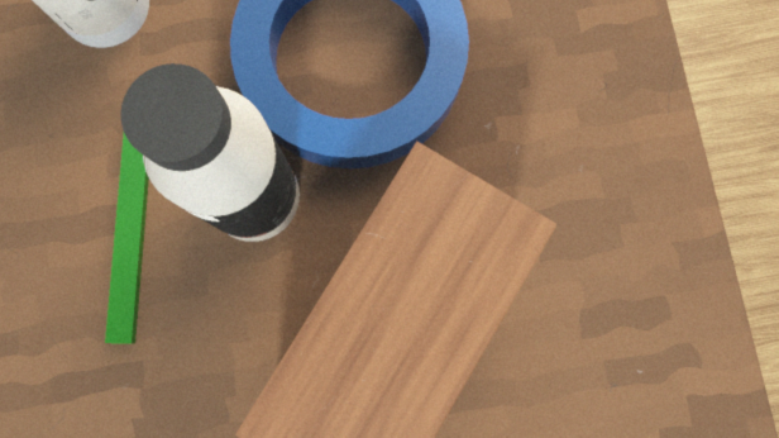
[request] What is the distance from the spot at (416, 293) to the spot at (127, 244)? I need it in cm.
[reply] About 16 cm
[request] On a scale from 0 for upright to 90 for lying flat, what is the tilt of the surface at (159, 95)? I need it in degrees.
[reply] About 90 deg
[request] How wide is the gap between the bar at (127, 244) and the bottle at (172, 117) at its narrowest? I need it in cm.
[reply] About 3 cm
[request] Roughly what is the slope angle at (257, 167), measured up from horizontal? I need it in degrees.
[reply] About 72 deg
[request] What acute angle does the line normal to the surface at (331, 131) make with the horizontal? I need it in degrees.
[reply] About 90 deg
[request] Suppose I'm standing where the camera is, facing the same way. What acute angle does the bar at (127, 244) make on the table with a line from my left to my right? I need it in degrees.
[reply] About 88 deg
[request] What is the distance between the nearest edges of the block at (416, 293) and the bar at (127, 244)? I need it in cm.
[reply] About 7 cm
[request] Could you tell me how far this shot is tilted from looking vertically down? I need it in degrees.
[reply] About 8 deg
